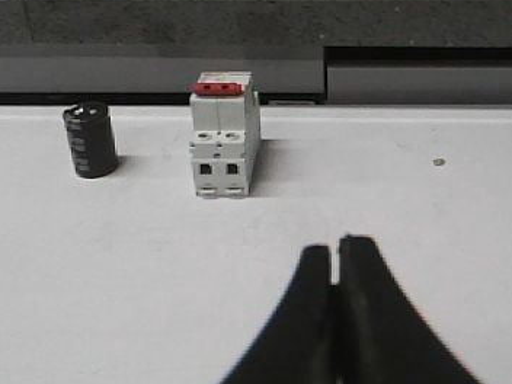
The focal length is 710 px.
Checking: how far is the breaker from my camera right now (cm)?

46.3 centimetres

Relative to the gripper, how far over to the left or right is the breaker (cm)?

left by 7.5 centimetres

